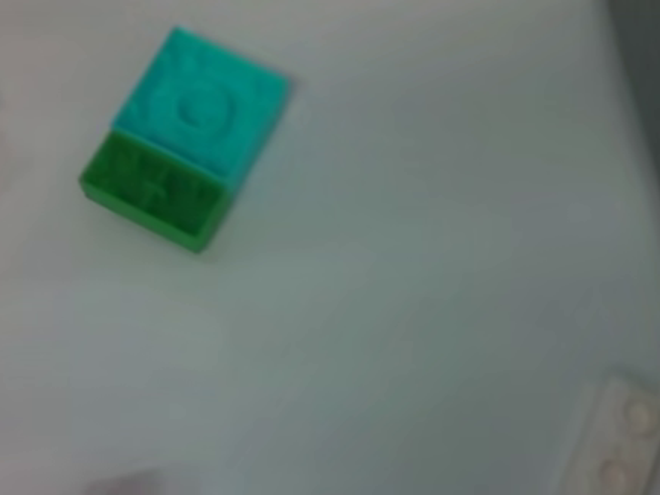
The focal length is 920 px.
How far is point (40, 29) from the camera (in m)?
0.246
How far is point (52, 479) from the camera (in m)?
0.212
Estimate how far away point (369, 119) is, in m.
0.243
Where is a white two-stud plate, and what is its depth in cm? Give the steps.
Location: (615, 453)
Opposite edges: (578, 437), (656, 466)
Apparent size = √((656 − 578)² + (466 − 437)²) = 83 px
Physical size ≈ 1.8 cm
Distance from the camera = focal length × physical size / apparent size = 920 × 1.8 / 83 = 20.0 cm
